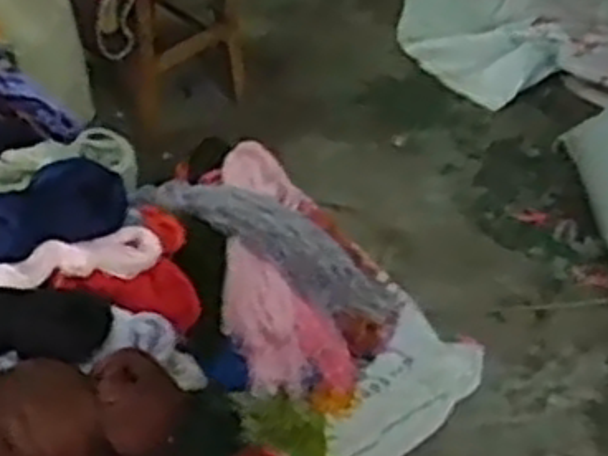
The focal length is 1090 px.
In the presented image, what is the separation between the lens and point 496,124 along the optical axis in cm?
216.0

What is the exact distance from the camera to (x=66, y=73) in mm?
1897

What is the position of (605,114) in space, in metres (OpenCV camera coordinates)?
(0.506, -0.196, 2.001)

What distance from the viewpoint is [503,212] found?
197.6 centimetres

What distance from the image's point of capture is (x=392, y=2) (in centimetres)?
260.9

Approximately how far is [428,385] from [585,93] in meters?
0.72

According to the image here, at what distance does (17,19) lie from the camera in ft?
5.85

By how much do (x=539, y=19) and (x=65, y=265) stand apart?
149.7 centimetres

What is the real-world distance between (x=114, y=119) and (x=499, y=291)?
82.3 centimetres

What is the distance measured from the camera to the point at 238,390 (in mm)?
1646

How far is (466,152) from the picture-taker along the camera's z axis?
2.09 meters

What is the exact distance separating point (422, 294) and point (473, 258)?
11.2 centimetres

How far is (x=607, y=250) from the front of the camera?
1.93 metres

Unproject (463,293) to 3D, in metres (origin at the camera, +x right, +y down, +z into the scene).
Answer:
(0.252, 0.106, 1.863)

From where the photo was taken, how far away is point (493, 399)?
1.72m

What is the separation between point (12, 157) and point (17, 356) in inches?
7.82

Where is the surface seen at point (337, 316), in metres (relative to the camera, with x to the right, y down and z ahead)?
(0.048, 0.138, 1.742)
